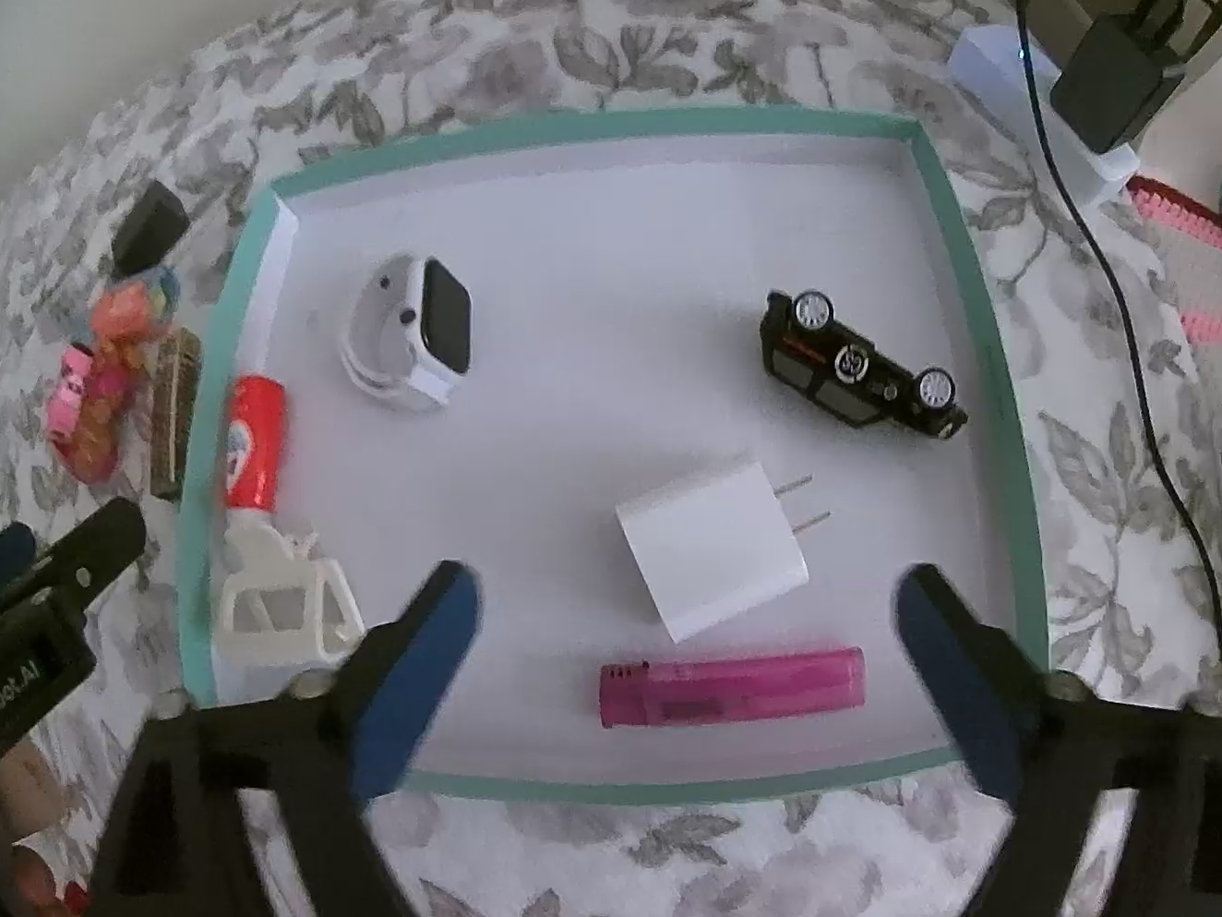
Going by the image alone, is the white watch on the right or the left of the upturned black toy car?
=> Left
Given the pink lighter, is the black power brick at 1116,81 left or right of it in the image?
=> Right
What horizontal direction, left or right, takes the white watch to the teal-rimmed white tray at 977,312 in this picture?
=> Right
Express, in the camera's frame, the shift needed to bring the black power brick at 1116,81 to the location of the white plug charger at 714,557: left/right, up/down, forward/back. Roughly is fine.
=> Left 188 mm, down 188 mm and back 20 mm
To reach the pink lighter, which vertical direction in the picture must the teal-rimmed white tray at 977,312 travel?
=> Down
